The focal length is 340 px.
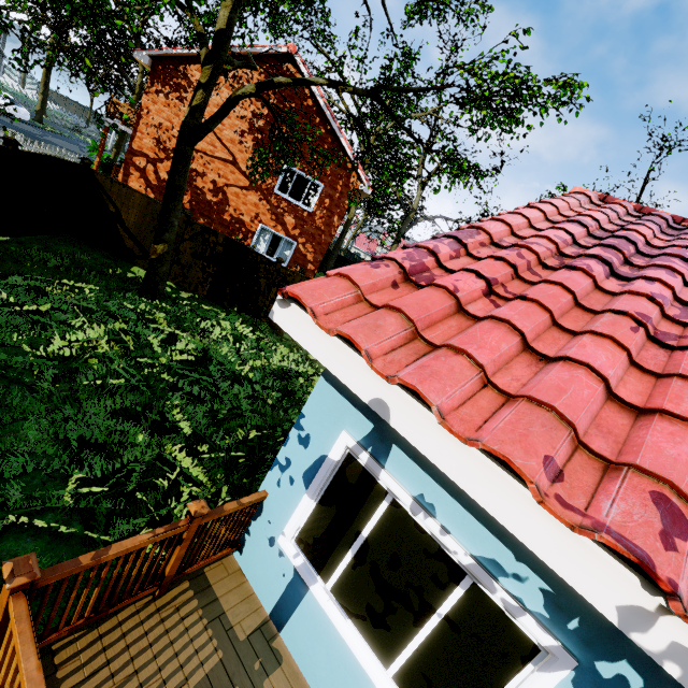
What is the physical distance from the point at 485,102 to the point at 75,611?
11.8 meters

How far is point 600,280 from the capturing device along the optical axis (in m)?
3.30

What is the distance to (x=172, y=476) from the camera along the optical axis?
5090 millimetres

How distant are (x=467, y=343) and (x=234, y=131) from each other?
57.1 feet

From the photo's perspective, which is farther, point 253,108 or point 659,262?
point 253,108

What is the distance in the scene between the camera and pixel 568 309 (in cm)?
287

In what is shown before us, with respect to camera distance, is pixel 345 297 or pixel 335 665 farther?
pixel 335 665

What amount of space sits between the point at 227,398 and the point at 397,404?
248 inches

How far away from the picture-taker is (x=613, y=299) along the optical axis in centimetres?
308

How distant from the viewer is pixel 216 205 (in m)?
16.5

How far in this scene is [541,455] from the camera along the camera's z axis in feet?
5.44

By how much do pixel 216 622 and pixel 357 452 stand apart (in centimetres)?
210

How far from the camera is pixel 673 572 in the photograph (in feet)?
4.30

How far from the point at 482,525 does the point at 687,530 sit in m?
1.09

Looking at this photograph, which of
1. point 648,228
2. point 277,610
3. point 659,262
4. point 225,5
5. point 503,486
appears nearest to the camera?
point 503,486

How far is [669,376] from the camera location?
229 centimetres

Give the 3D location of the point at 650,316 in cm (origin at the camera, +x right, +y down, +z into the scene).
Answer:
(248, -22, 279)

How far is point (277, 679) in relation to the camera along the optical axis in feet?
9.84

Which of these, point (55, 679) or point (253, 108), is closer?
point (55, 679)

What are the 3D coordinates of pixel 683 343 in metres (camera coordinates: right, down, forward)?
(2.55, 0.00, 2.59)

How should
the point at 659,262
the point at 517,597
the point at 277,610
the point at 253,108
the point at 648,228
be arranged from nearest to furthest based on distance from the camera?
the point at 517,597, the point at 277,610, the point at 659,262, the point at 648,228, the point at 253,108

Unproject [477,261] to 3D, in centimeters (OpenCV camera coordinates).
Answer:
(135, -83, 346)

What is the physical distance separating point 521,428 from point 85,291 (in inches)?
398
